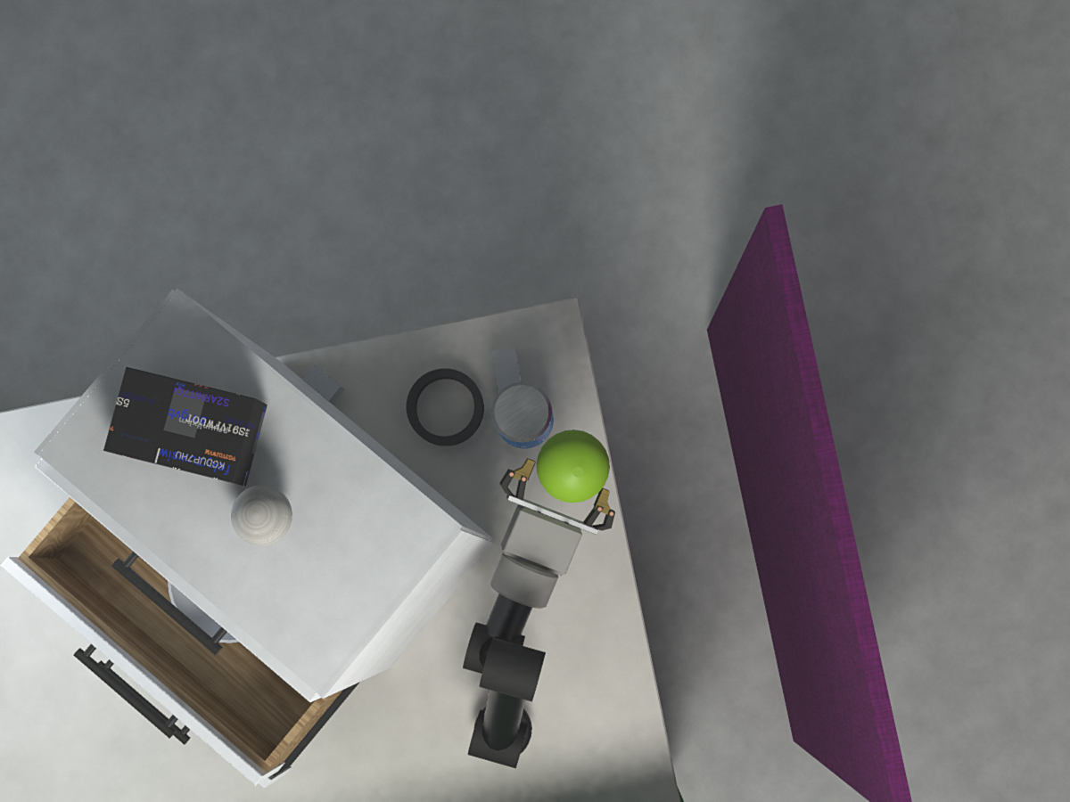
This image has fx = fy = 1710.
measured depth of the ball at pixel (x=261, y=515) (meters) = 1.57
measured depth of pixel (x=838, y=564) (meters) = 1.90
measured depth of the can at pixel (x=522, y=415) (meters) = 2.08
measured depth of the box at pixel (x=185, y=426) (meters) = 1.58
measured depth of pixel (x=603, y=380) (meters) = 2.86
measured depth of pixel (x=478, y=426) (meters) = 2.18
nearer item, pixel (x=101, y=395) vs pixel (x=553, y=190) = pixel (x=101, y=395)
